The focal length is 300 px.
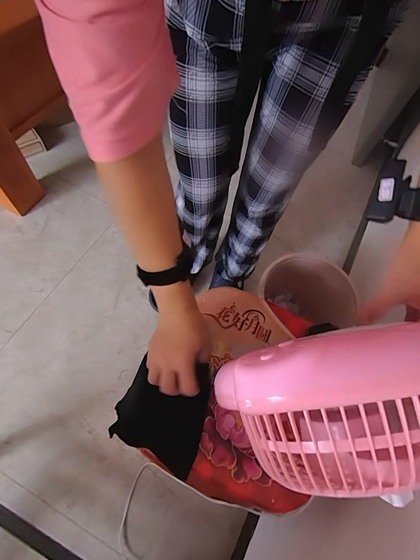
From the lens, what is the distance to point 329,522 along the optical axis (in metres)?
0.454

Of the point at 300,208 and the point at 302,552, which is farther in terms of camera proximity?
the point at 300,208

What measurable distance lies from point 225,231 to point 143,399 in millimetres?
587

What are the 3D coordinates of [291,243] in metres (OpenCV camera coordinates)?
(0.308, -0.139, 1.147)

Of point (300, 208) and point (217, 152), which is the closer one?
point (217, 152)

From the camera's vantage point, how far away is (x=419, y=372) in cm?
18.4

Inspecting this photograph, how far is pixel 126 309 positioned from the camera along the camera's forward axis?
3.157 ft

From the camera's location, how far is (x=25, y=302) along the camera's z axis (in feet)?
3.120

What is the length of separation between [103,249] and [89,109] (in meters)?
0.852

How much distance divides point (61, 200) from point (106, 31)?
3.471 ft

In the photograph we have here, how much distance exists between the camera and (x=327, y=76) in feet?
1.474

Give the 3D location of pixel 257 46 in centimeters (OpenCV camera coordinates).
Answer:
(6.0, -29.5, 38.3)

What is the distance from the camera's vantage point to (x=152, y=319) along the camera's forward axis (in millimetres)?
945

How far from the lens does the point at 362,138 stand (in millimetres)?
1280

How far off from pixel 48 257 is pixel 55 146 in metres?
0.518

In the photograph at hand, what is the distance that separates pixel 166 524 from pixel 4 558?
1.210 feet

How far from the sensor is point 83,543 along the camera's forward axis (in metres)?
0.710

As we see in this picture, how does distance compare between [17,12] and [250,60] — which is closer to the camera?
[250,60]

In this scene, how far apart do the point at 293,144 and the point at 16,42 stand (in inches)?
35.30

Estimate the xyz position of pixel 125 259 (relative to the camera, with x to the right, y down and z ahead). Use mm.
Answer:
(-287, -69, 1035)

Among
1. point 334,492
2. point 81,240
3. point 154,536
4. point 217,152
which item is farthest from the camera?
point 81,240

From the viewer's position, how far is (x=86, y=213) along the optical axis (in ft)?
3.598

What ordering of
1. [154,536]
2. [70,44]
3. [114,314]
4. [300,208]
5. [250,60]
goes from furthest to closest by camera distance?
1. [300,208]
2. [114,314]
3. [154,536]
4. [250,60]
5. [70,44]
